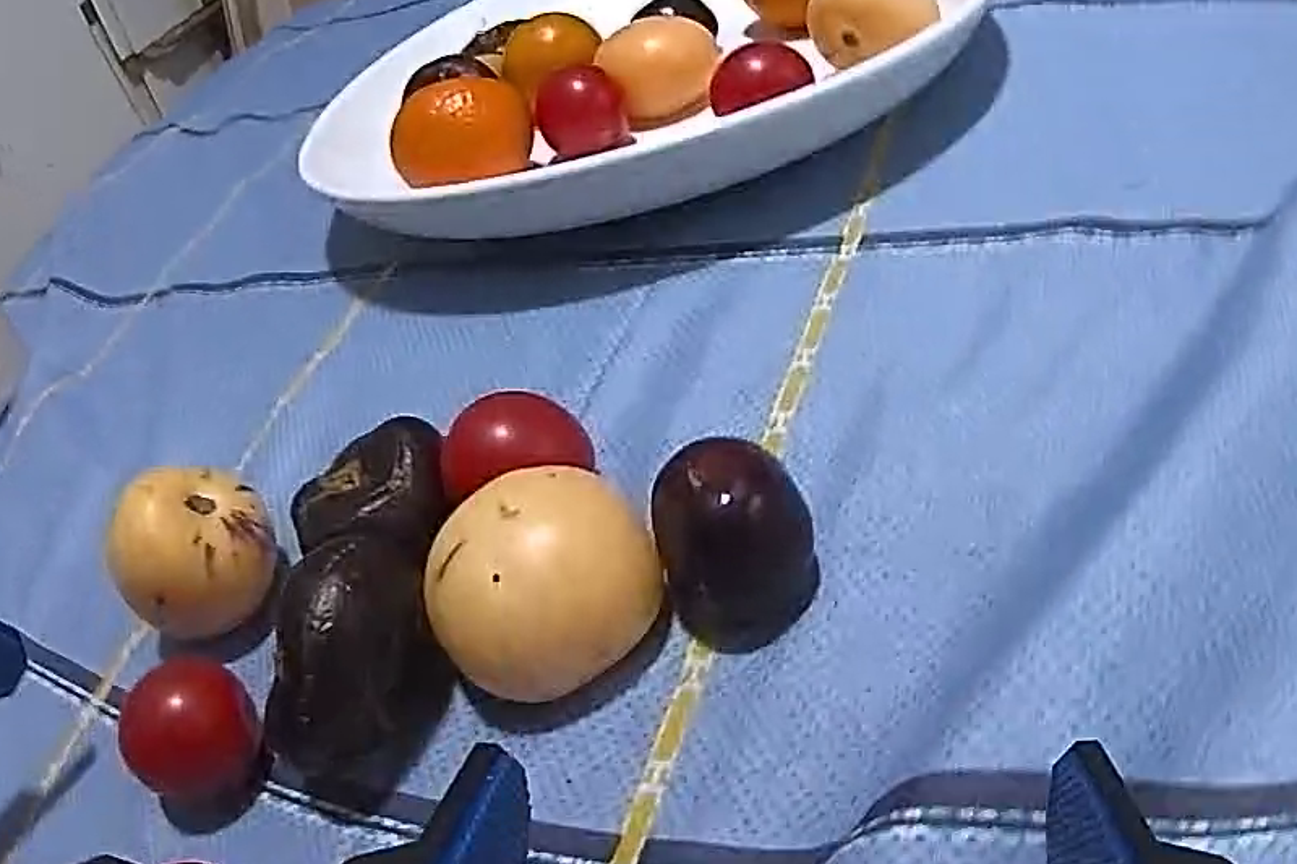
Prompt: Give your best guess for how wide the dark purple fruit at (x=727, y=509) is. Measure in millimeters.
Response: Approximately 26 mm

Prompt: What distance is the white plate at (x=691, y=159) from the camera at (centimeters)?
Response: Approximately 24.1 cm

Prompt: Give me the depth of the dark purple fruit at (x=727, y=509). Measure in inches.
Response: Approximately 6.5 in

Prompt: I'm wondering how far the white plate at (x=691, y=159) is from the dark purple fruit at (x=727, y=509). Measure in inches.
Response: Approximately 4.6 in

